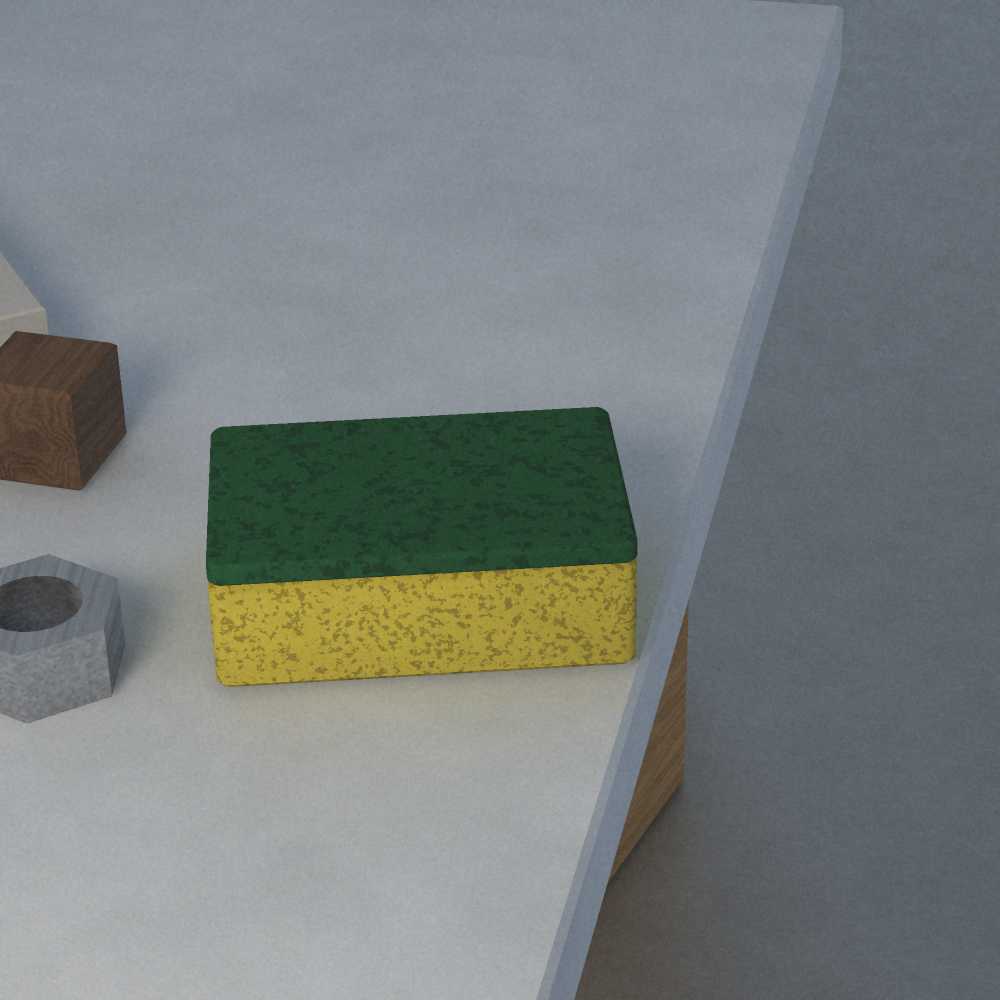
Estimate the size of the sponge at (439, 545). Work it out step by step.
Physical span ≈ 10.4 cm
Endpoints: (206, 557), (636, 535)
Apparent span = √((636 - 206)² + (557 - 535)²) = 431 px
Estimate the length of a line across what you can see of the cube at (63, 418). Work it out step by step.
Physical span ≈ 4.3 cm
Endpoints: (63, 337), (63, 487)
Apparent span = 487 - 337 = 150 px
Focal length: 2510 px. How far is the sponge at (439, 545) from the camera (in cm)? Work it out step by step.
Depth = focal length × physical span / apparent span = 2510 × 10.4 / 431 = 60.6 cm
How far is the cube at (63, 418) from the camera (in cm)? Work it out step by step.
Depth = focal length × physical span / apparent span = 2510 × 4.3 / 150 = 72.0 cm
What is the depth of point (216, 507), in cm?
62.4
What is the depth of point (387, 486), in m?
0.631
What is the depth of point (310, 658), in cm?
61.8
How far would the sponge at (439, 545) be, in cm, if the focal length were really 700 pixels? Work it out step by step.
Depth = focal length × physical span / apparent span = 700 × 10.4 / 431 = 16.9 cm
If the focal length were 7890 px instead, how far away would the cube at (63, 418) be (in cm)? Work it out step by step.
Depth = focal length × physical span / apparent span = 7890 × 4.3 / 150 = 226.2 cm
